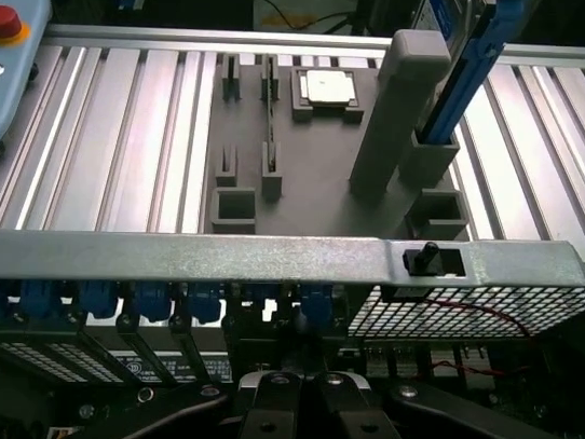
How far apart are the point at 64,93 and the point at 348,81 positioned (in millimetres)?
272

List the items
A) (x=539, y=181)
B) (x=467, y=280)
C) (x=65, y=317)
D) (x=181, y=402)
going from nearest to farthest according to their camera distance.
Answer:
(x=181, y=402), (x=467, y=280), (x=65, y=317), (x=539, y=181)

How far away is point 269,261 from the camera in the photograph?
13.4cm

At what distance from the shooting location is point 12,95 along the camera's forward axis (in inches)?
13.76

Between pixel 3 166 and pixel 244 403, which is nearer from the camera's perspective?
pixel 244 403

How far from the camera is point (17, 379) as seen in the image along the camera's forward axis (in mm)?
199

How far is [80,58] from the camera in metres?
0.42

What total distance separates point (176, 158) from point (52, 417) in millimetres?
216

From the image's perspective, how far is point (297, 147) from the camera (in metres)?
0.38

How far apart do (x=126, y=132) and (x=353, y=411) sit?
1.152 ft

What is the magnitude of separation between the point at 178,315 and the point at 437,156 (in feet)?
0.84

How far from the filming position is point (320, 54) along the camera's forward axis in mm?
453

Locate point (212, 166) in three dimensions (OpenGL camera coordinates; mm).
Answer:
(-68, 45, -356)

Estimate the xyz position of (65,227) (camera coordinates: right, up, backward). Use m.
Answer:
(-0.178, -0.006, -0.325)

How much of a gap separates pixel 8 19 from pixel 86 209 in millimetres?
199

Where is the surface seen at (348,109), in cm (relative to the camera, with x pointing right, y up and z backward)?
(5.0, 10.0, -38.7)

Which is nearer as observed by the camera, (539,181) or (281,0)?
(539,181)

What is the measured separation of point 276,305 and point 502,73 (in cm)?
42.1

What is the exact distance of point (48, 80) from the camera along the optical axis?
1.318ft

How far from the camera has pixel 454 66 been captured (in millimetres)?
283

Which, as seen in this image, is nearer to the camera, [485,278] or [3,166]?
[485,278]

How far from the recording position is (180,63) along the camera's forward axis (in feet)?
1.43

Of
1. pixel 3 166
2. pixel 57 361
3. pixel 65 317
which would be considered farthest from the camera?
pixel 3 166
